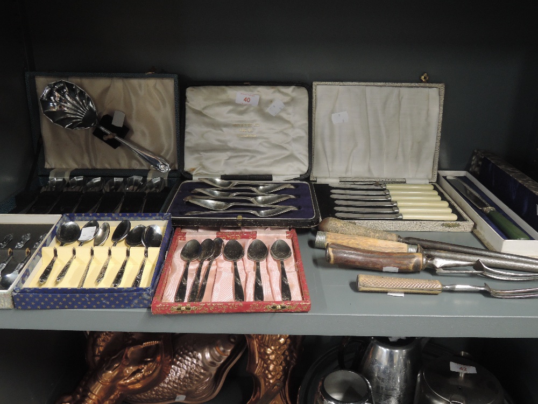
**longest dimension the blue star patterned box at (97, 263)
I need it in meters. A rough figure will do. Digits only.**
0.19

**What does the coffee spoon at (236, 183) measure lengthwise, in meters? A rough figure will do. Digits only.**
0.13

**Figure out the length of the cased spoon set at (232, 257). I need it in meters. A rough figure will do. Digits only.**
0.13

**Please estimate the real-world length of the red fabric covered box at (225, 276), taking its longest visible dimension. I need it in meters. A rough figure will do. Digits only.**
0.16

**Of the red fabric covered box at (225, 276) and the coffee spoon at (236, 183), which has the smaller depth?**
red fabric covered box

